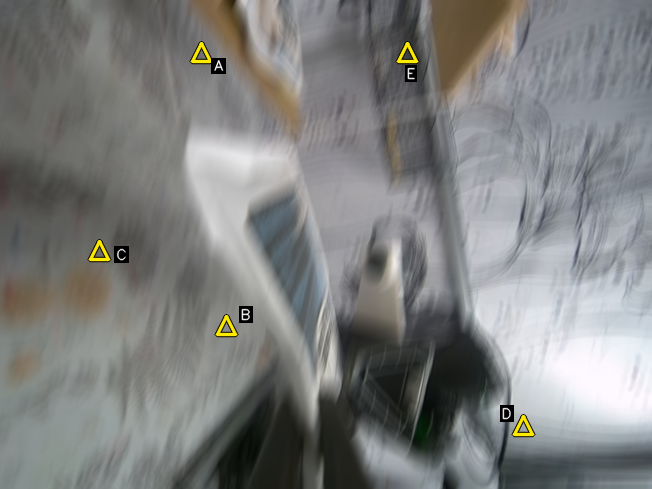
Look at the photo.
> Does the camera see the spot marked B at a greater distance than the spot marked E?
No
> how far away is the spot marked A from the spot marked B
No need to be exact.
Looks like 17 inches.
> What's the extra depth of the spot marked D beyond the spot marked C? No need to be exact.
About 18 inches further away.
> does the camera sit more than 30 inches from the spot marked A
No
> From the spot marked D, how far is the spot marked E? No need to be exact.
Estimated: 35 inches.
